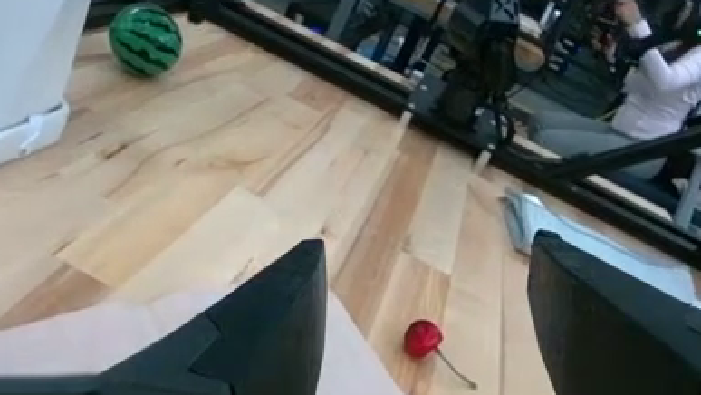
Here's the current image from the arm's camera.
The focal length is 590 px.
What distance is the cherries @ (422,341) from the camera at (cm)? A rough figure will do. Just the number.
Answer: 36
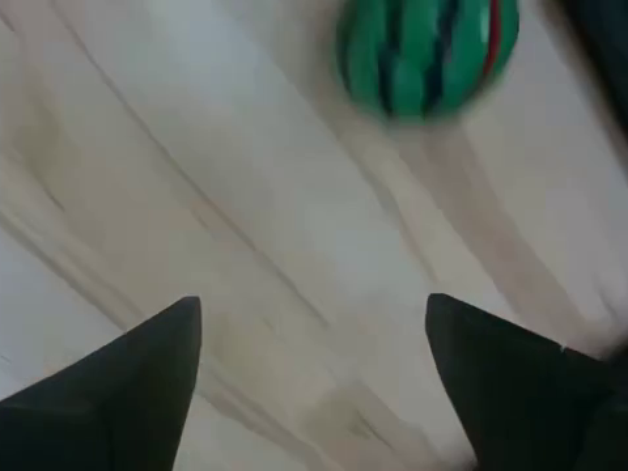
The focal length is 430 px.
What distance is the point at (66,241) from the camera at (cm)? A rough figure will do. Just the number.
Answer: 18
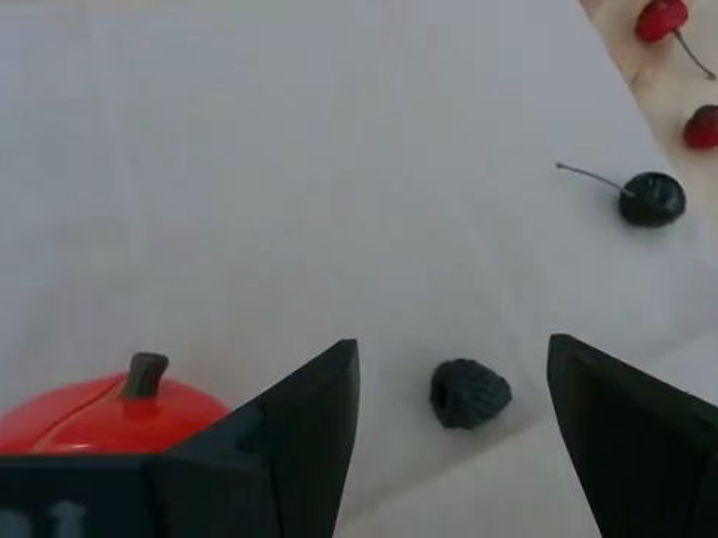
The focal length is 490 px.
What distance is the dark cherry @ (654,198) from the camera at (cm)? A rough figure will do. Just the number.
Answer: 19
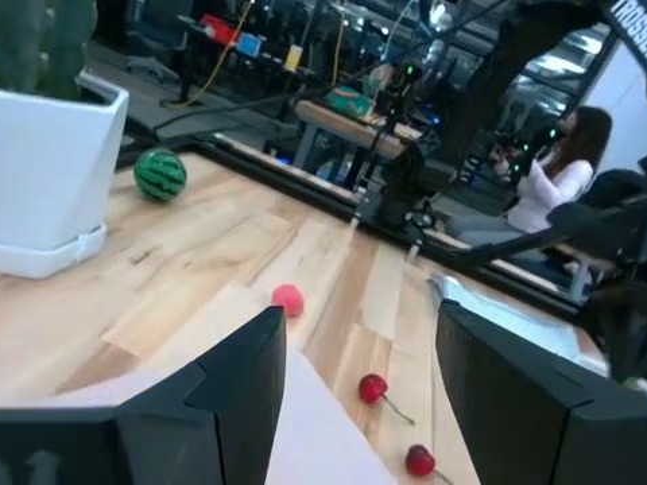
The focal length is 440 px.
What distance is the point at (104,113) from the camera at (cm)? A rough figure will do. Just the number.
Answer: 31
